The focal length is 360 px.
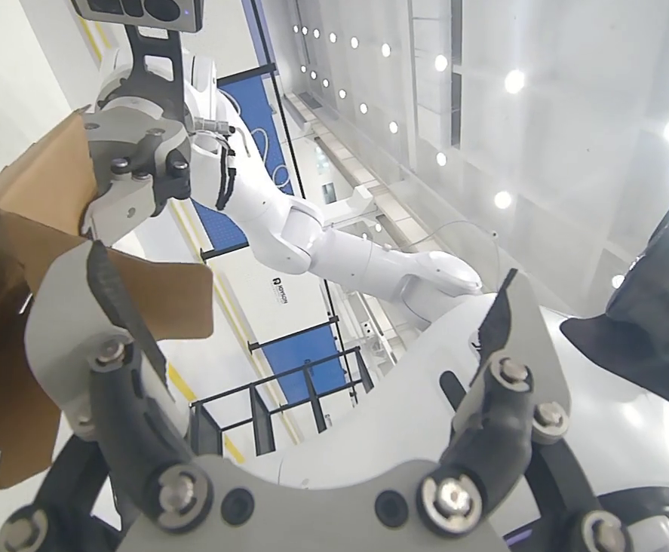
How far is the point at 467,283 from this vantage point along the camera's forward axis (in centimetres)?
58.8

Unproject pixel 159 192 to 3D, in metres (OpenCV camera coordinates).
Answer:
(-0.101, -0.048, 0.199)

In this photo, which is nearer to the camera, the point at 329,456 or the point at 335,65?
the point at 329,456

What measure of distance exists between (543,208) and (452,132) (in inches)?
64.67

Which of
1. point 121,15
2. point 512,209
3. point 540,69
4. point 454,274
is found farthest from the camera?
point 512,209

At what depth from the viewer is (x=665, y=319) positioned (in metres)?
0.410

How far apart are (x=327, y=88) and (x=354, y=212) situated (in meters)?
2.426

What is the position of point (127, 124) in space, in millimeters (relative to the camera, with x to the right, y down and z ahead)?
(-130, -95, 212)

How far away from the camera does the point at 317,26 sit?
590.0cm

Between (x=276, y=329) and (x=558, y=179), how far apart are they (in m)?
3.395

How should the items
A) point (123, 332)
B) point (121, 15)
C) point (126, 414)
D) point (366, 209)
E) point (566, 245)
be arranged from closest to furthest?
point (126, 414) → point (123, 332) → point (121, 15) → point (566, 245) → point (366, 209)

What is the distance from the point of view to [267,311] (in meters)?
3.938

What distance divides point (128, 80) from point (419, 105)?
18.529 ft

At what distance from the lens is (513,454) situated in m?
0.065

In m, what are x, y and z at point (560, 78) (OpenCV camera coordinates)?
(2.106, -1.837, 3.247)

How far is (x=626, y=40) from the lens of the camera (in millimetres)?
2660

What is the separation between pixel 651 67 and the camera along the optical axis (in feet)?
8.562

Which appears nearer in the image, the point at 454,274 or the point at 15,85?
the point at 15,85

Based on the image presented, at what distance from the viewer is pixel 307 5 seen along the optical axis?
5.708 m

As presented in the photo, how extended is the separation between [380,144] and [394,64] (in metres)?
1.439

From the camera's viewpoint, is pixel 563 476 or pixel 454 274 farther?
pixel 454 274

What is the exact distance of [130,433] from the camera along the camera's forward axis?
0.207ft

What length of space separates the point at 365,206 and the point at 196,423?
4.735m
